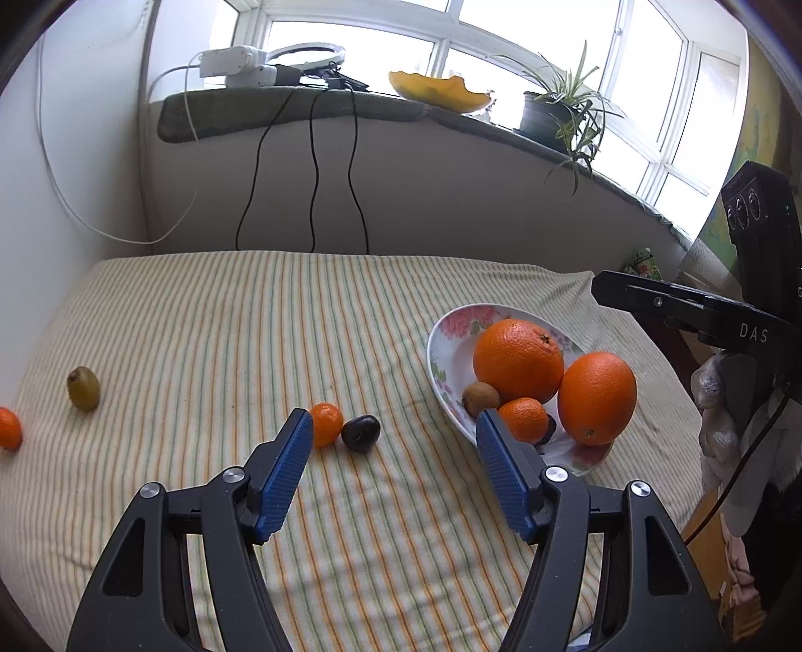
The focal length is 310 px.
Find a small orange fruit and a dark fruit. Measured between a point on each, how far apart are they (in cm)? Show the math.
Small orange fruit: pixel (326, 424), depth ≈ 18.1 cm
Dark fruit: pixel (360, 433), depth ≈ 18.0 cm
Offset across the image ≈ 2.1 cm
Depth offset = 18.1 − 18.0 = 0.1 cm
Straight-line distance = √(offset across the image² + depth offset²) = √(2.1² + 0.1²) = 2.1 cm
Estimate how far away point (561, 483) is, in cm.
6.7
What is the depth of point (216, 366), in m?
0.21
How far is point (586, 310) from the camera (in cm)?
40.4
